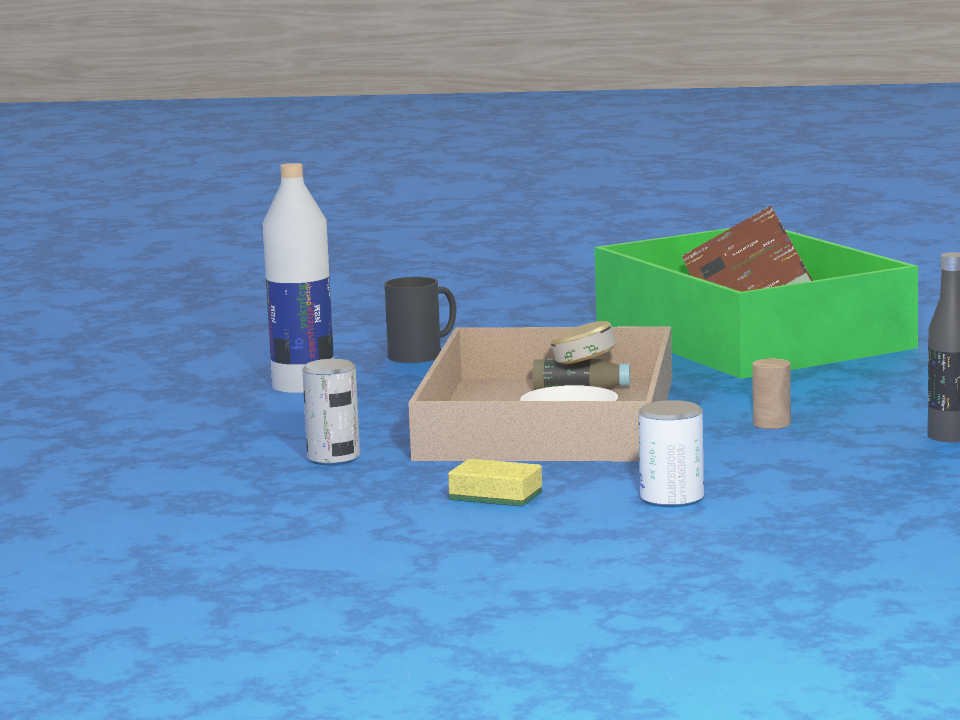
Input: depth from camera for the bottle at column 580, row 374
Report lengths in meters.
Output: 3.36 metres
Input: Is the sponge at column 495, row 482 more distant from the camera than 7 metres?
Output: no
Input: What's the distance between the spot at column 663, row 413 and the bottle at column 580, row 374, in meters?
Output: 0.51 metres
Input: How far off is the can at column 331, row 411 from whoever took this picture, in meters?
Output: 3.06 metres
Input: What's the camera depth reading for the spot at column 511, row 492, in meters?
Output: 2.89 metres
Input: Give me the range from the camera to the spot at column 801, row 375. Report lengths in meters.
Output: 3.43 metres
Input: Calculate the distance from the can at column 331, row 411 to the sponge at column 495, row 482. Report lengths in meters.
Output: 0.27 metres
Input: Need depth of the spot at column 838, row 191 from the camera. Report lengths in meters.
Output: 4.78 metres
